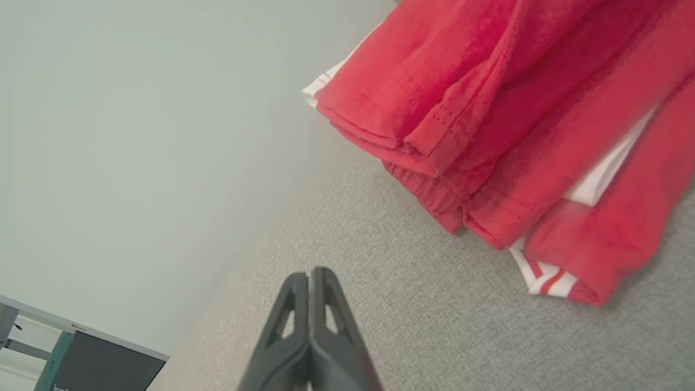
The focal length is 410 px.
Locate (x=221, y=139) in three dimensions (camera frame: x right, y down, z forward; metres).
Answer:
(-0.234, -0.102, 0.762)

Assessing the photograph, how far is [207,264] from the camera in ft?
2.874

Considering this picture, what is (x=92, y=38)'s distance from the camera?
0.647 m

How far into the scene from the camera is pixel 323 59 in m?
0.733

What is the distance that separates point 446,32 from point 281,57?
57.9 cm

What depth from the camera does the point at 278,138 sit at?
0.779m

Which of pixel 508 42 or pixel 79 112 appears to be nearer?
pixel 508 42

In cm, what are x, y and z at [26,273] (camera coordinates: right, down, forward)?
(-68.2, 16.2, 79.5)

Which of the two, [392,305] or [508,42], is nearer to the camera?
[508,42]

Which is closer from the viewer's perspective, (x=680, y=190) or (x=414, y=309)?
(x=680, y=190)

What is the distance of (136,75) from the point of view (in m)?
0.687

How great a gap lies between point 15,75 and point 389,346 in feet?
2.457

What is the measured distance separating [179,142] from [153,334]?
1.660 feet

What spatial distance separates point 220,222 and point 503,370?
2.422 feet

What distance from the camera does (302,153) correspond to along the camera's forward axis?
2.612 feet

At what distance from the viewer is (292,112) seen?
0.763m

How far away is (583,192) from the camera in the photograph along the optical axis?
17.3 centimetres
